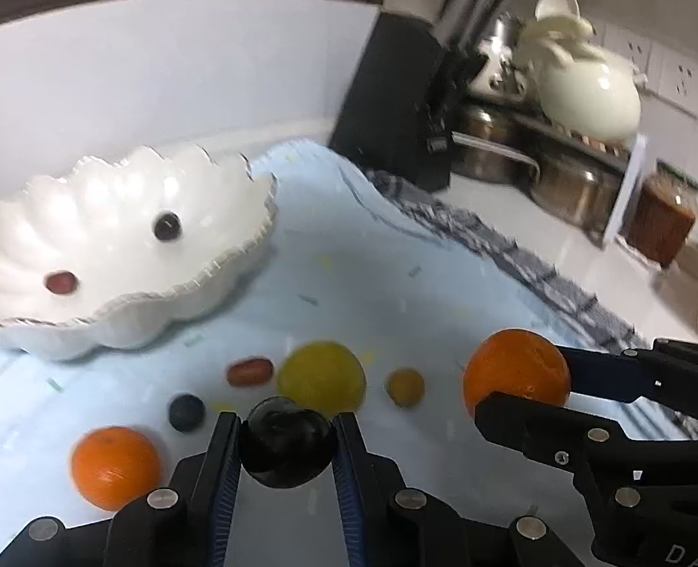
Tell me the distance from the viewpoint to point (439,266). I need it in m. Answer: 0.360 m
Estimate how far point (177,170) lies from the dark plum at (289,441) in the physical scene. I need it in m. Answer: 0.358 m
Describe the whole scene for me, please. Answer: Two black grippers reach over a counter covered with a light blue cloth, one holding a dark round item and the other an orange one. More small round items lie on the cloth, and a white dish on the left has a dark one and a reddish-brown one in it. Metal pots, a cream pot and a jar sit in the background on the right.
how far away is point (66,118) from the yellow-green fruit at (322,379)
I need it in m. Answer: 0.382 m
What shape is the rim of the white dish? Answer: It's scalloped, with a wavy edge.
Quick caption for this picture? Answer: Black grippers picking up small fruit-like items from a cloth-covered kitchen counter next to a white dish.
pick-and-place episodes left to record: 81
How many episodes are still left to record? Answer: 81 episodes
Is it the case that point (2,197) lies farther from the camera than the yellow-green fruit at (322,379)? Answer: yep
